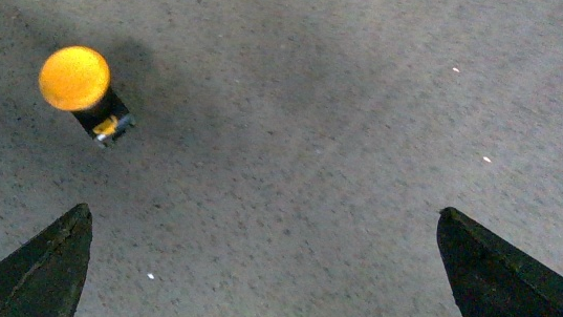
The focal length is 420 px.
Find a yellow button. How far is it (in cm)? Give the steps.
Location: (76, 72)
Edge pixels: (39, 78), (109, 78)
Size in the image = 109 - 39 = 70 px
Real size: about 3.7 cm
Distance from the camera = focal length * real size / size in the image = 420 * 3.7 / 70 = 22.2 cm
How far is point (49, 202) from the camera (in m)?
0.27
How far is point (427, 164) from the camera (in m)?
0.28
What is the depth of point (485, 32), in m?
0.32
